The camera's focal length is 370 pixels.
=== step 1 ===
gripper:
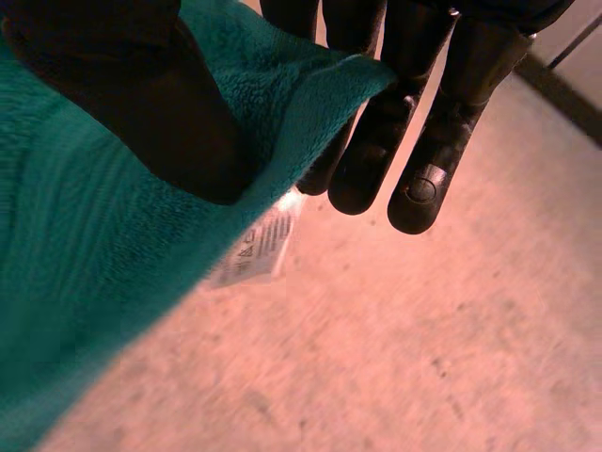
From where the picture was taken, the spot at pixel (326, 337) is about 61.9 cm away.
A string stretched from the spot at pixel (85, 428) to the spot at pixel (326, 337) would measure 36.4 cm.
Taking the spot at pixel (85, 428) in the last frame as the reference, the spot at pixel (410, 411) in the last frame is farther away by 11.9 cm.
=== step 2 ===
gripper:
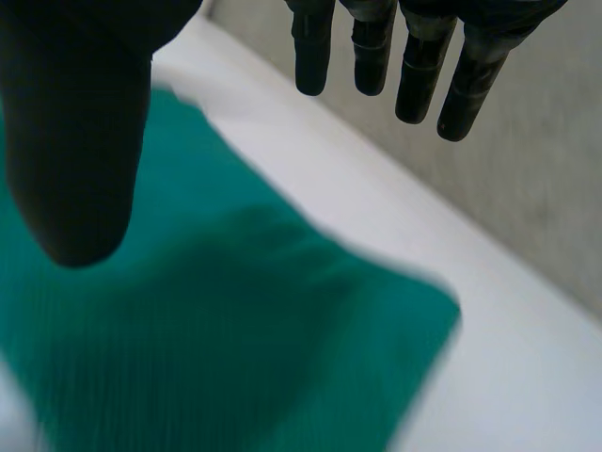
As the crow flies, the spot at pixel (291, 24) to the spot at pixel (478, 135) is 41.5 cm.
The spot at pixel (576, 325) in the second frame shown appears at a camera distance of 48.7 cm.
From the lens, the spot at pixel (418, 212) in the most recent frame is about 53.3 cm away.
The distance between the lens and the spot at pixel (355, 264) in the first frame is 69.8 cm.
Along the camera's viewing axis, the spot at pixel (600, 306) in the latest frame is 50.7 cm out.
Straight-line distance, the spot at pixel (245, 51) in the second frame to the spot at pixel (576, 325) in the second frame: 72.5 cm.
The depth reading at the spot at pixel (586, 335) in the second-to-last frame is 77.0 cm.
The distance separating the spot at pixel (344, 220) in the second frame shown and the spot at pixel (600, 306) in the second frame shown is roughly 38.7 cm.
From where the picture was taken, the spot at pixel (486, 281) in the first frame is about 76.6 cm away.
